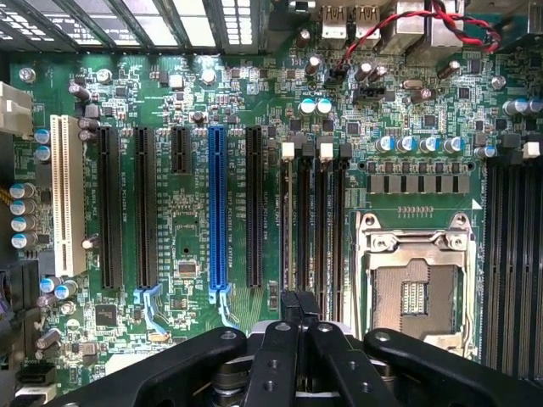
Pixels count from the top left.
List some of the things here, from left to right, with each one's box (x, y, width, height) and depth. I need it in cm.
cylindrical capacitor: [9, 182, 27, 17], 18.0 cm
cylindrical capacitor: [10, 199, 26, 16], 18.0 cm
cylindrical capacitor: [11, 215, 25, 17], 18.1 cm
cylindrical capacitor: [11, 231, 26, 18], 18.1 cm
cylindrical capacitor: [34, 129, 16, 15], 18.0 cm
cylindrical capacitor: [36, 328, 25, 22], 18.9 cm
white expansion slot: [50, 115, 36, 161], 17.4 cm
cylindrical capacitor: [54, 280, 24, 20], 18.5 cm
cylindrical capacitor: [69, 83, 22, 19], 17.9 cm
black expansion slot: [97, 127, 26, 162], 18.6 cm
black expansion slot: [133, 127, 25, 161], 18.5 cm
black expansion slot: [171, 126, 21, 49], 18.4 cm
blue expansion slot: [208, 126, 20, 178], 18.5 cm
black expansion slot: [245, 126, 19, 161], 19.2 cm
cylindrical capacitor: [305, 55, 16, 20], 18.0 cm
cylindrical capacitor: [355, 63, 17, 18], 18.2 cm
cylindrical capacitor: [419, 137, 18, 16], 18.9 cm
cylindrical capacitor: [437, 60, 24, 20], 18.3 cm
cylindrical capacitor: [443, 137, 19, 17], 19.0 cm
cylindrical capacitor: [473, 146, 24, 13], 19.1 cm

